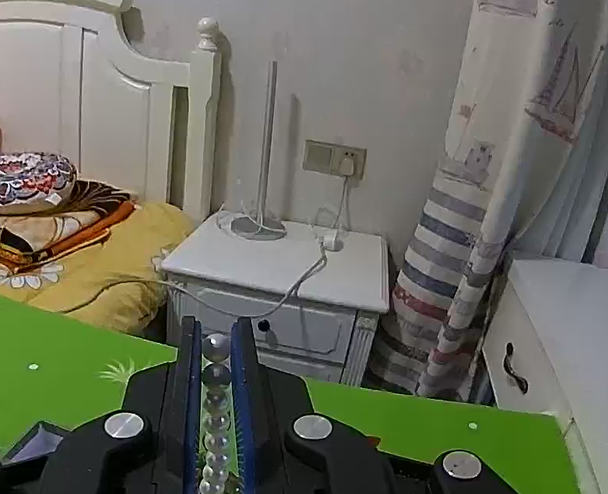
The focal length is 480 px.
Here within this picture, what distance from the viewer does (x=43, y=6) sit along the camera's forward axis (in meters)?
1.220

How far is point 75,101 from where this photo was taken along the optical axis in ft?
4.380

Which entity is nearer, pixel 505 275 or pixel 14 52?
pixel 505 275

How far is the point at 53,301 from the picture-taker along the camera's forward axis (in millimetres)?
875

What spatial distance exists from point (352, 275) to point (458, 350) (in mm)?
331

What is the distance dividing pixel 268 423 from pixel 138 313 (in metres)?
0.976

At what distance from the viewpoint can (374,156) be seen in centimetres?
132.7

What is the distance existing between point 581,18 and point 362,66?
70.1cm

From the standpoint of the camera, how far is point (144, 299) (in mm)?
1020

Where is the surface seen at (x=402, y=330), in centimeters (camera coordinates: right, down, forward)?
(23.3, 19.5, 110.3)

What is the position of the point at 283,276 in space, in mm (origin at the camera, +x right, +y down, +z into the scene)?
(-45, 66, 1093)

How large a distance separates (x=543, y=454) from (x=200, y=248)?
92.3 cm

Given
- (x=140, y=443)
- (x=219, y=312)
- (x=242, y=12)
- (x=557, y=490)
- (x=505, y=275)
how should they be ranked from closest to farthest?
(x=140, y=443)
(x=557, y=490)
(x=505, y=275)
(x=219, y=312)
(x=242, y=12)

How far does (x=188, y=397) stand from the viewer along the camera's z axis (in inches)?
3.48

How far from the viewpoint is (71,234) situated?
1088mm

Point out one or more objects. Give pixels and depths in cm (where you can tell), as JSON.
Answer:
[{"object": "pearl necklace", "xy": [211, 488]}, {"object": "curtain", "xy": [542, 90], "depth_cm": 66.8}, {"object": "white nightstand", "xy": [285, 277], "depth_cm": 109.5}]

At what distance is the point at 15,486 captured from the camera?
0.063 metres

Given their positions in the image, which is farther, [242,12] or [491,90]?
[242,12]
